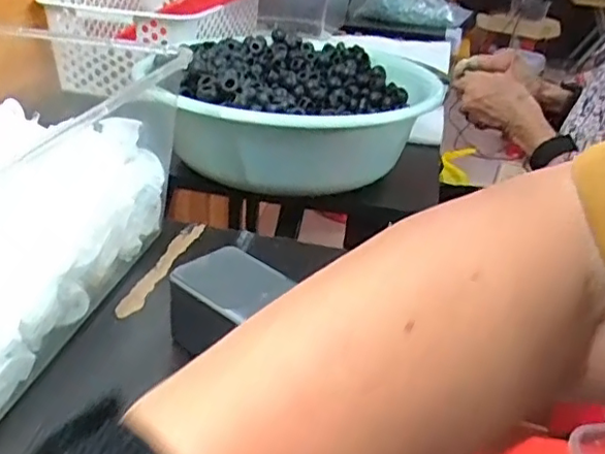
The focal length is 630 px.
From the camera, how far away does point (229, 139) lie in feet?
1.75

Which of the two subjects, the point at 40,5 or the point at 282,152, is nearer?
the point at 282,152

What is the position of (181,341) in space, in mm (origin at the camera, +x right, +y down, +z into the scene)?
(-76, 71, 394)

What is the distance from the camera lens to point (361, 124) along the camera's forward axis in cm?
51.6

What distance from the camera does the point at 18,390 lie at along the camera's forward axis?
347 mm

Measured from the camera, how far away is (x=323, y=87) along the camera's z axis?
0.69 metres

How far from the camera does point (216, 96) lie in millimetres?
521

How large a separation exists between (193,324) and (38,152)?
0.669ft

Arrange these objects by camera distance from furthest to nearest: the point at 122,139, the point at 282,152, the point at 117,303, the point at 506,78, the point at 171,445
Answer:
the point at 506,78 → the point at 282,152 → the point at 122,139 → the point at 117,303 → the point at 171,445

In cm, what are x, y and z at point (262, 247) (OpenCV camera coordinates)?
(-3.3, 1.7, 52.3)

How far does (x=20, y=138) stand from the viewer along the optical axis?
485 mm

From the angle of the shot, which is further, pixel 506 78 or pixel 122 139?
pixel 506 78

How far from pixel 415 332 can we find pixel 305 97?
0.54 meters

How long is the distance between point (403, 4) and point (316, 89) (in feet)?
3.11

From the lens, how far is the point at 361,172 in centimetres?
57.9

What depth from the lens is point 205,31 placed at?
2.511 feet

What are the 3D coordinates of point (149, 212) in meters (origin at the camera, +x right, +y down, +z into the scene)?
(-0.119, -0.012, 0.489)

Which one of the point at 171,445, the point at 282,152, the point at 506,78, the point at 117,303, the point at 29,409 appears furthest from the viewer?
the point at 506,78

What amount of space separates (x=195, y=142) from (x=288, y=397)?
16.99 inches

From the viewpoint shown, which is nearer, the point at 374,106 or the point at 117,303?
the point at 117,303

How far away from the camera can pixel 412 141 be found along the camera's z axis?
737mm

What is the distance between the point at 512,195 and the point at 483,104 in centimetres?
64.3

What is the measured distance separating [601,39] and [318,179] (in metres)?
0.38
